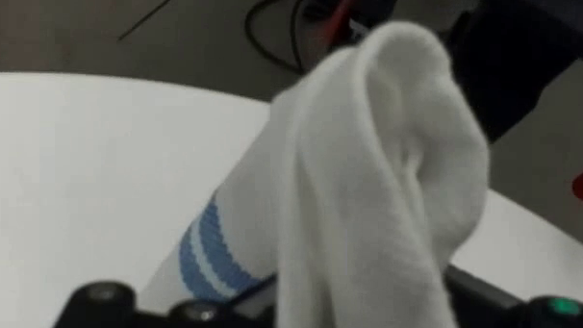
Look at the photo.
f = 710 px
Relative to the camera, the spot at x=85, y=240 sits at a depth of 32 centimetres.
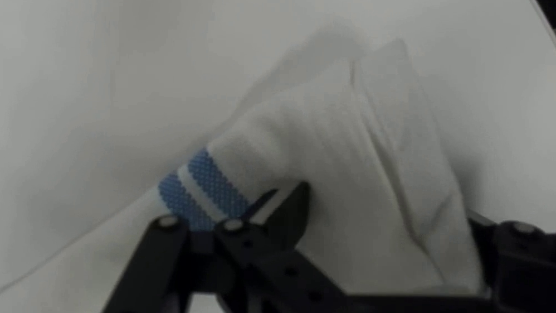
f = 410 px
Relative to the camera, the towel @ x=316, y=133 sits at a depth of 15 centimetres.
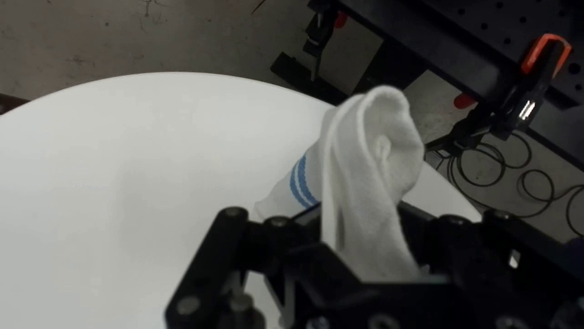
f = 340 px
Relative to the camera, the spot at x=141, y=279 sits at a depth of 39 centimetres.
